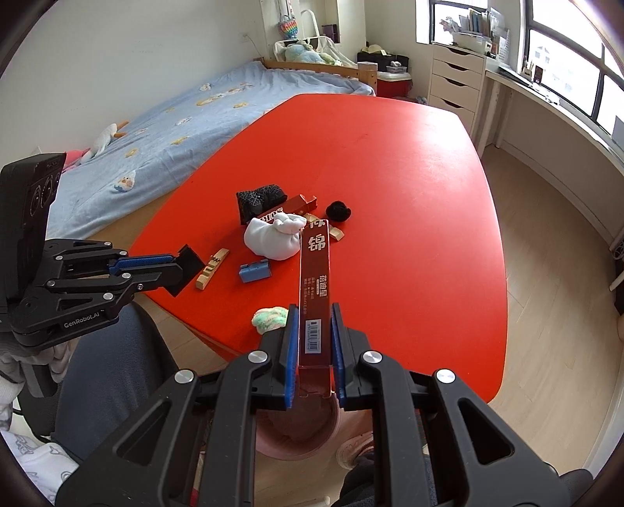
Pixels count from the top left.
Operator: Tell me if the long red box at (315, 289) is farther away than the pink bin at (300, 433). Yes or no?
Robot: no
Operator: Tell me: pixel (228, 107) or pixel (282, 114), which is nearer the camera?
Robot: pixel (282, 114)
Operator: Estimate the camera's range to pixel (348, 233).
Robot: 27.8 cm
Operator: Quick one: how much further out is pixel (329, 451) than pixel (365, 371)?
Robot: 39.0 cm
